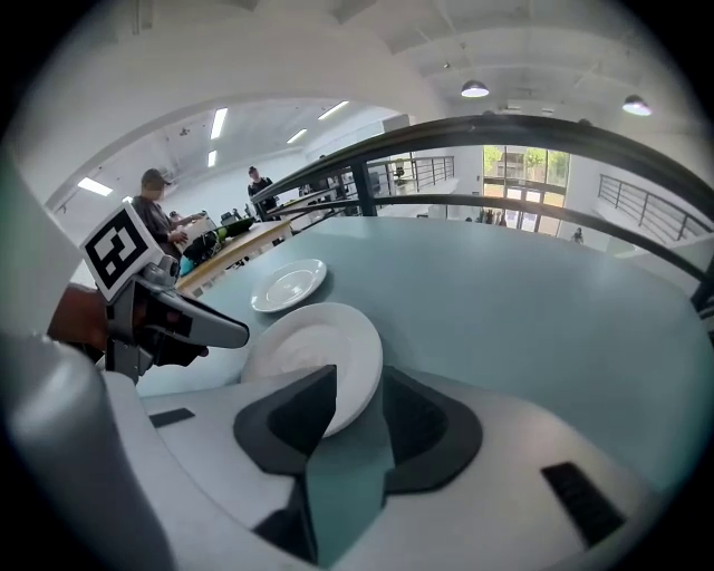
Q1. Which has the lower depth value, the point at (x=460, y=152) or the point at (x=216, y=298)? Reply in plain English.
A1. Checking the point at (x=460, y=152) against the point at (x=216, y=298), the one with less depth is the point at (x=216, y=298).

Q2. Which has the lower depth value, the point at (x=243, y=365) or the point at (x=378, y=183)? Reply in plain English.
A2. Checking the point at (x=243, y=365) against the point at (x=378, y=183), the one with less depth is the point at (x=243, y=365).

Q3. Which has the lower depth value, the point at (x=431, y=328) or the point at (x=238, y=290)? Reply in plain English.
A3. Checking the point at (x=431, y=328) against the point at (x=238, y=290), the one with less depth is the point at (x=431, y=328).

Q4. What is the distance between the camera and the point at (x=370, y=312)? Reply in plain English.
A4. The point at (x=370, y=312) appears at a camera distance of 20.7 cm.

